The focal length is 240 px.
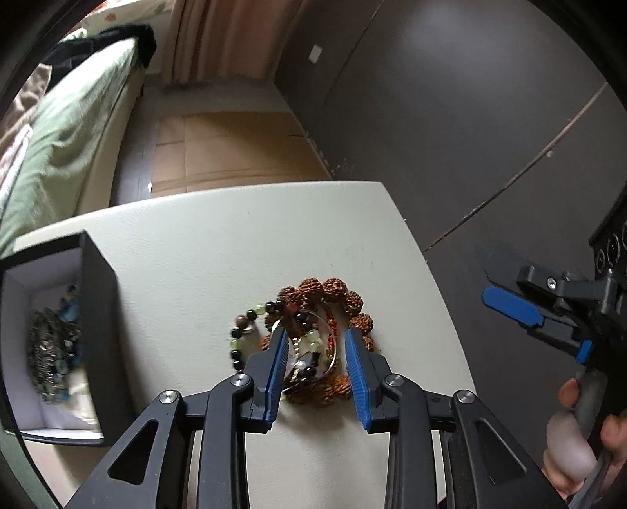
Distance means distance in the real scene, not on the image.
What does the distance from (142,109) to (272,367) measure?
1.39m

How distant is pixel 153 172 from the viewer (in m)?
0.67

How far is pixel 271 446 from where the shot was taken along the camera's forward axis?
13.1cm

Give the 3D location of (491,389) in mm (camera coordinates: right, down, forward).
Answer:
(492, 326, 480)

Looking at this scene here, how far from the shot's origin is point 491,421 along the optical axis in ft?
0.15

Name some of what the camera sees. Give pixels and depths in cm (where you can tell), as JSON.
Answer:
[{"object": "thin metal bangle", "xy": [334, 337]}, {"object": "white table", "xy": [235, 255], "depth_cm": 18.2}, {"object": "black box", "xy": [98, 313]}, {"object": "green-and-black bead string", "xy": [236, 333]}, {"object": "brown knobbly-bead bracelet", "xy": [333, 290]}]

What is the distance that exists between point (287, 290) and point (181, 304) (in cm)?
7.7

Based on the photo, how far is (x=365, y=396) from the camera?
7.0 centimetres

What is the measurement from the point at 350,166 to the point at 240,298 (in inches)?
31.58

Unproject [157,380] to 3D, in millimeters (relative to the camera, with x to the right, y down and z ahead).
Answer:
(-105, 72, 123)

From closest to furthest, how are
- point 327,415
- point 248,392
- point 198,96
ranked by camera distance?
1. point 248,392
2. point 327,415
3. point 198,96

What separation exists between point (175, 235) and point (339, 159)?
2.749 feet

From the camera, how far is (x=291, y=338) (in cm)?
15.1

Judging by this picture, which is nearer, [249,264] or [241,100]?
[249,264]

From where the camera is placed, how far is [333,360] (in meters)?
0.16

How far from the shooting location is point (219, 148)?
81.5 centimetres

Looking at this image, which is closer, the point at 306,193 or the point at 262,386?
the point at 262,386

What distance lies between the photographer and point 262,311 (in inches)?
6.33
